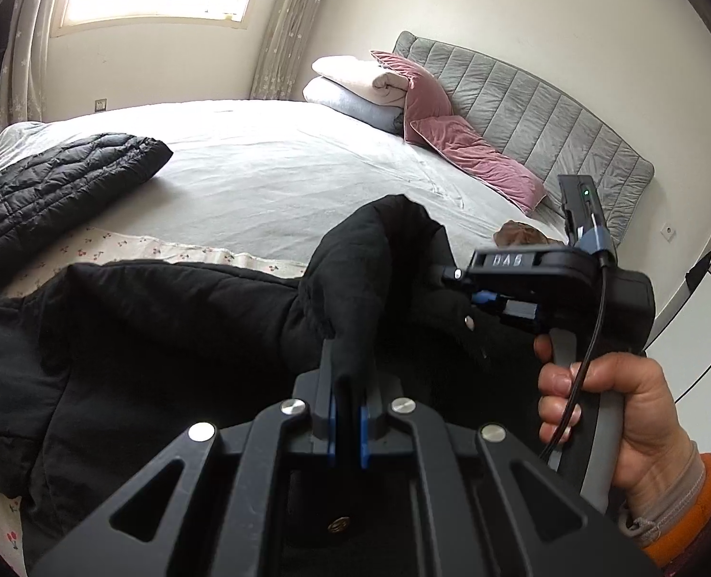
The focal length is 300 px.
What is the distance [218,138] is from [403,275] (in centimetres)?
69.8

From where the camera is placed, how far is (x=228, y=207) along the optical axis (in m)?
0.417

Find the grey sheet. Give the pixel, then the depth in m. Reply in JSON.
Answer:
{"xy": [272, 167], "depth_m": 0.581}

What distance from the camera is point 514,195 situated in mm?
1068

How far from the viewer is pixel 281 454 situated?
0.211ft

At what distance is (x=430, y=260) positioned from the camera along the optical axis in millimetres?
199

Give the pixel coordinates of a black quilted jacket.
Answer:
[56,186]

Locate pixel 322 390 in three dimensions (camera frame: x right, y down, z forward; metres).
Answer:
(-0.010, 0.032, 0.089)

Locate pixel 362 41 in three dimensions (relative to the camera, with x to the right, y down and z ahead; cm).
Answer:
(6.9, -186.8, 165.4)

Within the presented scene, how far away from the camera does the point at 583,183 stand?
6.15 inches

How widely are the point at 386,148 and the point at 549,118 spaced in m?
1.047

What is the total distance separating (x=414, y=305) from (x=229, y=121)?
2.980 feet

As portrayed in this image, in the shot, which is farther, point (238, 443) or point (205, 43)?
point (205, 43)

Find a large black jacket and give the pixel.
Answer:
(157, 320)

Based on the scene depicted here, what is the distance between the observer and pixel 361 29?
161.0 cm

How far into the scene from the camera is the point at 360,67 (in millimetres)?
1157

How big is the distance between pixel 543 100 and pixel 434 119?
2.307 feet

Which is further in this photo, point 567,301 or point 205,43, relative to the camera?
point 205,43

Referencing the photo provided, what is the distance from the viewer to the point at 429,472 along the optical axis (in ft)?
0.186

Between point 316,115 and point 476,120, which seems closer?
point 316,115
